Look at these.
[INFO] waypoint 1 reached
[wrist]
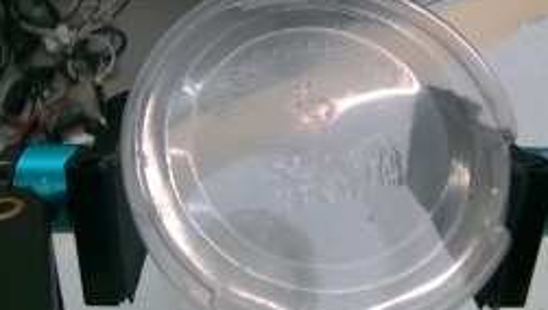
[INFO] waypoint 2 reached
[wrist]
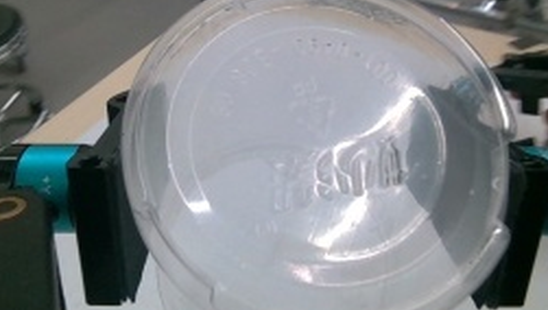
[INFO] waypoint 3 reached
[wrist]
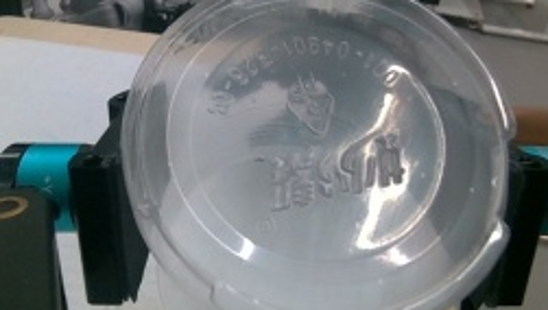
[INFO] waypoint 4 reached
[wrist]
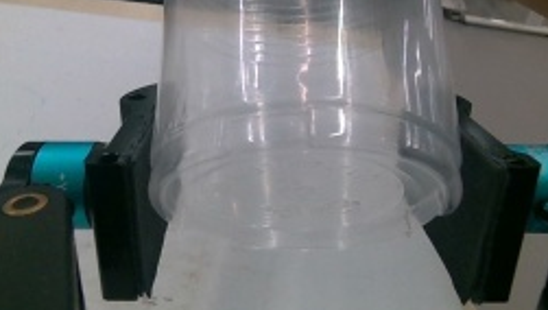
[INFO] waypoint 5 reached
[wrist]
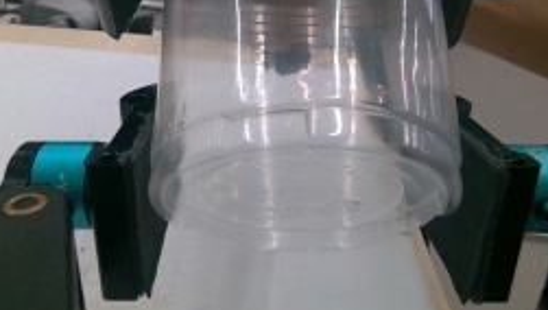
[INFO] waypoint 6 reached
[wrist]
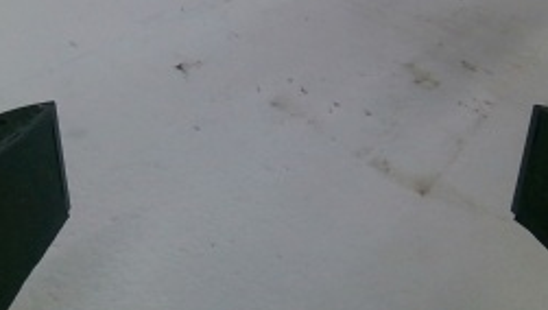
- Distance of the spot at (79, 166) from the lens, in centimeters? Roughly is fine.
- 17 cm
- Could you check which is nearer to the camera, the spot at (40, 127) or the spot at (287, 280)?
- The spot at (40, 127)
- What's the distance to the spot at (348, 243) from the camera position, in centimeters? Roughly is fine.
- 16 cm
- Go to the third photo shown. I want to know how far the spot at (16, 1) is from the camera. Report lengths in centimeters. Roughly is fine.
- 129 cm
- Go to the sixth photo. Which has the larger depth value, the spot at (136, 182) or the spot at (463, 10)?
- The spot at (463, 10)
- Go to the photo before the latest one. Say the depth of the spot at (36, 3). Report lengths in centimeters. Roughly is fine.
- 187 cm
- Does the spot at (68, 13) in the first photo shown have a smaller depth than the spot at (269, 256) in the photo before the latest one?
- No
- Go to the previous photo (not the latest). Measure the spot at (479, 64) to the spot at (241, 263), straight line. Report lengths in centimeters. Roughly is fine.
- 254 cm
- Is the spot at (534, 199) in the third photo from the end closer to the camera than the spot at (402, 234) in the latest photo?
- Yes
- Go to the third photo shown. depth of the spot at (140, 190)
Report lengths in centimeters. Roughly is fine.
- 8 cm
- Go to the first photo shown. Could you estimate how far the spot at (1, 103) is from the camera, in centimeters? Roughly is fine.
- 125 cm
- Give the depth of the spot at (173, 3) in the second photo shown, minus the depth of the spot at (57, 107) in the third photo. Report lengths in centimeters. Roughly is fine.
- 161 cm
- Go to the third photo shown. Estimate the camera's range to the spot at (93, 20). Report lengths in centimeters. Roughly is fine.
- 184 cm
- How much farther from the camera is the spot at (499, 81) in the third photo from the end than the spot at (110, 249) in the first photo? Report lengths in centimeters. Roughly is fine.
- 207 cm
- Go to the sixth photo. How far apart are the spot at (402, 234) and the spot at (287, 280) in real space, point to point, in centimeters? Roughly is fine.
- 4 cm
